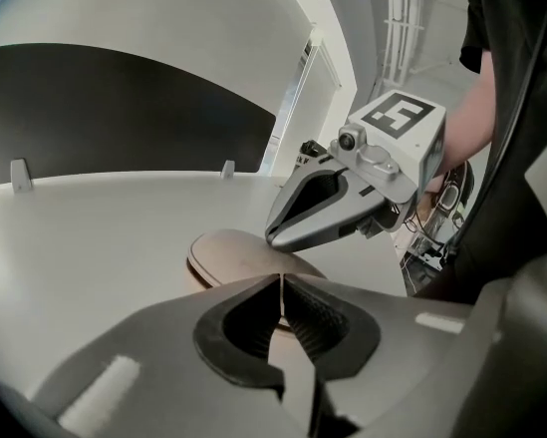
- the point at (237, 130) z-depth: 40.2 cm.
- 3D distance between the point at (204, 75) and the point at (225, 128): 26.1 cm.
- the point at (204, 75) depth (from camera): 36.3 cm.
